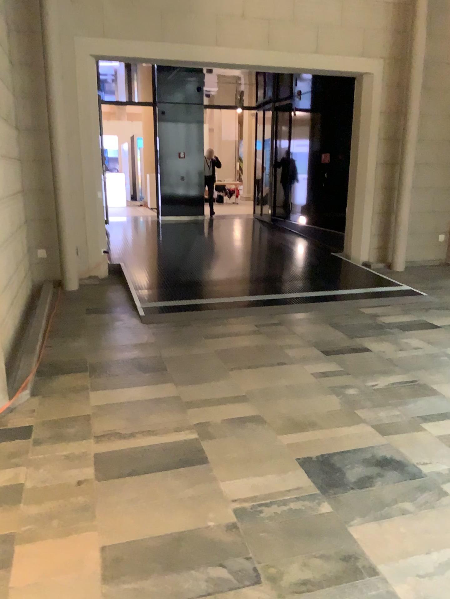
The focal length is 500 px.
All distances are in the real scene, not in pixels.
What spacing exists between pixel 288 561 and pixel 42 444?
1.57 metres

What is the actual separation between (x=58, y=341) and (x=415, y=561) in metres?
3.36

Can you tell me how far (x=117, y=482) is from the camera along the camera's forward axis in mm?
2504

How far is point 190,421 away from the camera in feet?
10.3

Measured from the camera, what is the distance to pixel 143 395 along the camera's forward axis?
11.4ft

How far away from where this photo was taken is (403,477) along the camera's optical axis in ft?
8.30

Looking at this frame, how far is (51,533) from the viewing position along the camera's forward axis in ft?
7.06

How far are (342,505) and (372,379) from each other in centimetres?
156

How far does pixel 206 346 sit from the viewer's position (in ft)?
14.6

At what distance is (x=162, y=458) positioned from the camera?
271 centimetres

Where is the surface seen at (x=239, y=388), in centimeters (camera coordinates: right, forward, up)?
(9, 359, -65)

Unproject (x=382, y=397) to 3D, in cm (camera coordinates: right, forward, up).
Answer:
(108, 344, -69)

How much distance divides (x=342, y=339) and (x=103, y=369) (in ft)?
7.11

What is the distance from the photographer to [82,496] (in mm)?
2396

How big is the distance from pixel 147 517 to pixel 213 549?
363mm

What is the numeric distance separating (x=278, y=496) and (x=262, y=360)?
1773 mm

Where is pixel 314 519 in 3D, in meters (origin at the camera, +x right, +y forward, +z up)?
(0.39, 2.24, -1.00)

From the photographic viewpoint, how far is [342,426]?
120 inches
